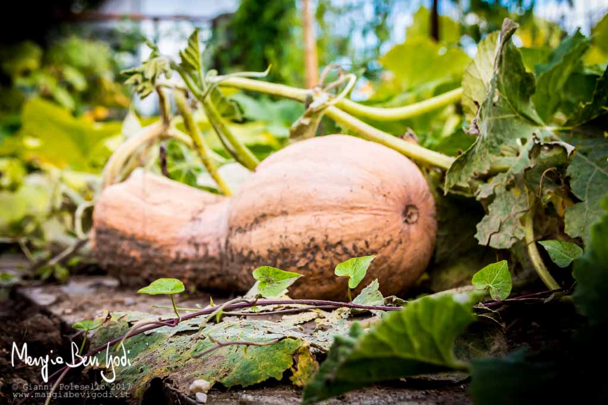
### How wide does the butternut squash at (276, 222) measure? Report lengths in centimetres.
Close to 12.3 centimetres.

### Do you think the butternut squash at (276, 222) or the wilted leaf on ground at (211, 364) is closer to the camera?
The wilted leaf on ground, it seems.

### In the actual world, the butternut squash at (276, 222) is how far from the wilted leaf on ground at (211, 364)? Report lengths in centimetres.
Looks like 17.7 centimetres.

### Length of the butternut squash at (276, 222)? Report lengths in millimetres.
My estimate is 302 millimetres.

